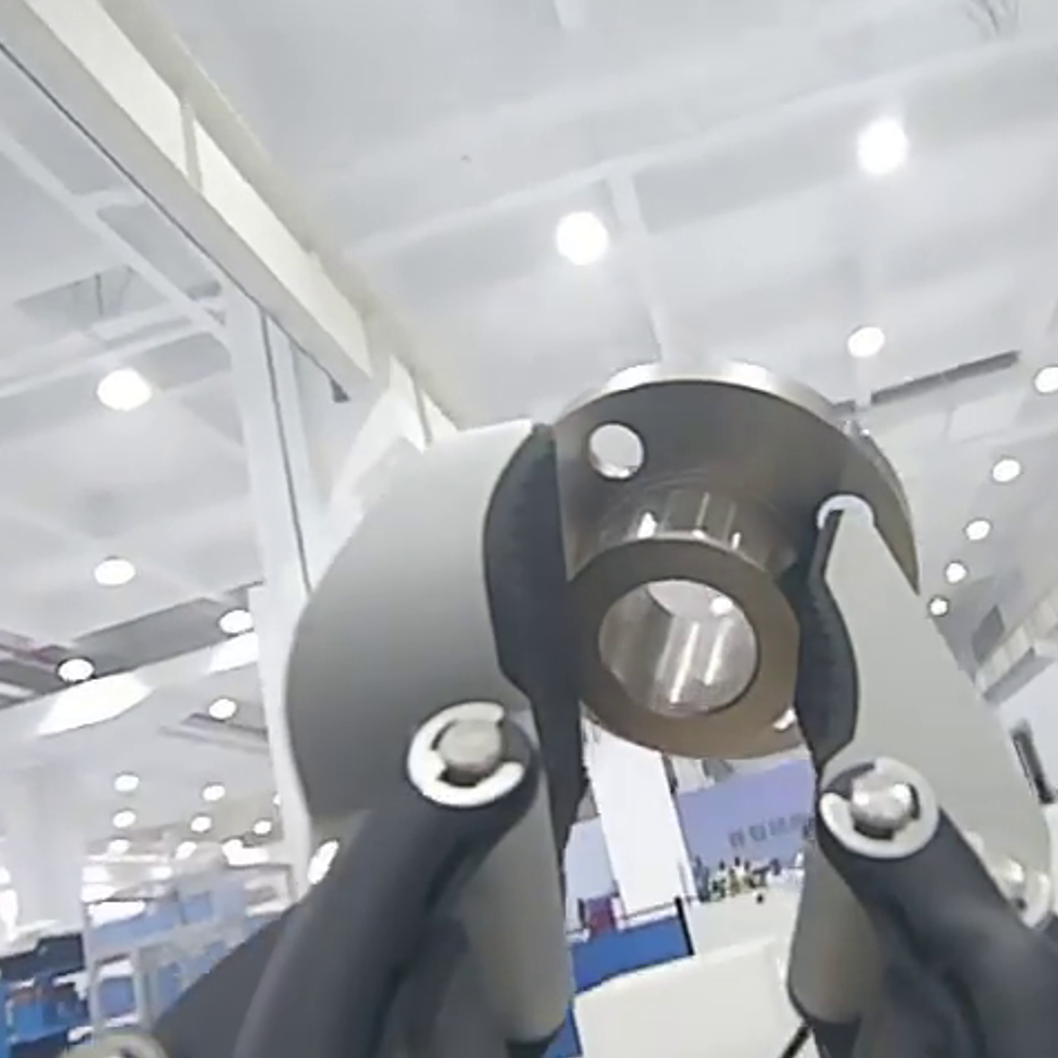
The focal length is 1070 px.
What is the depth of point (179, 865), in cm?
709.5
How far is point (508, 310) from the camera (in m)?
6.322
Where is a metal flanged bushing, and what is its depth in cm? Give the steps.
Position in the image: (693, 482)
Edge pixels: (723, 368), (757, 754)
Size in the image = sqrt((757 - 723)**2 + (754 - 368)**2) = 387 px
Physical size ~ 4.9 cm
Depth = focal length * physical size / size in the image = 1070 * 4.9 / 387 = 13.5 cm
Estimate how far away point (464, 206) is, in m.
5.427
